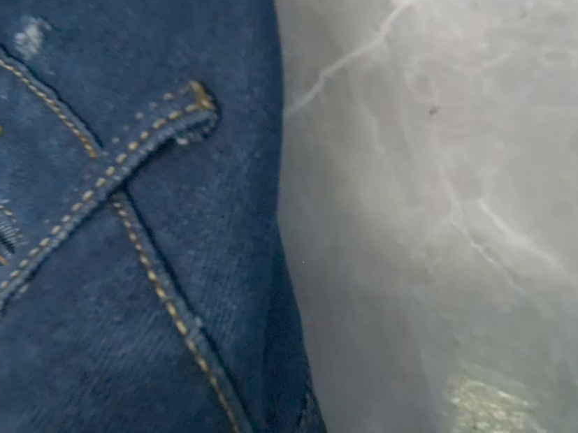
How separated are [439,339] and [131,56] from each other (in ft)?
0.340

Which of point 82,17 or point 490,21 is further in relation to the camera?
point 490,21

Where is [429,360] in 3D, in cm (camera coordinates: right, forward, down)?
(3.7, 13.1, 3.7)

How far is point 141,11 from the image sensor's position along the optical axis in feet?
0.349

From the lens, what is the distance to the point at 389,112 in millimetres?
131

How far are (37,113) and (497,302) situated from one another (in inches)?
5.01

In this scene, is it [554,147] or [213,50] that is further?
[554,147]

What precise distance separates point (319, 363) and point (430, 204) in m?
0.051

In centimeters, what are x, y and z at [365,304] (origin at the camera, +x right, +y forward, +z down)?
(2.0, 13.2, 2.3)

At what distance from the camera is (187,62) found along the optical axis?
0.339 ft

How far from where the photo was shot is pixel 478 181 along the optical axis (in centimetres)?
13.0

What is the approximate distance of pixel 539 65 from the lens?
0.421 feet

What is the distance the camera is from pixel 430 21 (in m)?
0.130

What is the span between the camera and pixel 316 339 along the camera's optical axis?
0.133 metres

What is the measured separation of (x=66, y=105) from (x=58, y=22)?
0.019 m

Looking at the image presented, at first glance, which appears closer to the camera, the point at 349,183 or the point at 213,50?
the point at 213,50

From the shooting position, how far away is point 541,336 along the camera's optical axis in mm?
129

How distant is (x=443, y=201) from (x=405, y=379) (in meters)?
0.047

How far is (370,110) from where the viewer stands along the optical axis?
13.2cm

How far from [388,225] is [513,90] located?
46 millimetres

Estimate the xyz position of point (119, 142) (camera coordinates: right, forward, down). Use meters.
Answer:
(-0.035, 0.094, -0.014)
